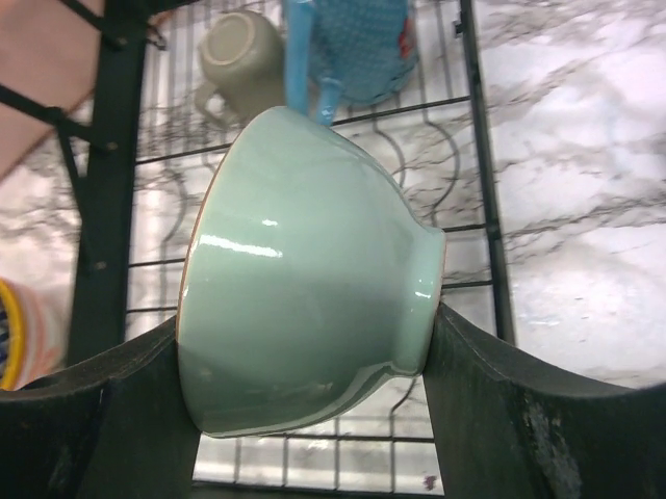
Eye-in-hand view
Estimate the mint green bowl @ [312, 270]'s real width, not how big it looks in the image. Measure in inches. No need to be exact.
3
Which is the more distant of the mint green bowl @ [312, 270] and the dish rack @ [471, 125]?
dish rack
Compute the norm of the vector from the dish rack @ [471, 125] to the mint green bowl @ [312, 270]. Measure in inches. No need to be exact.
9
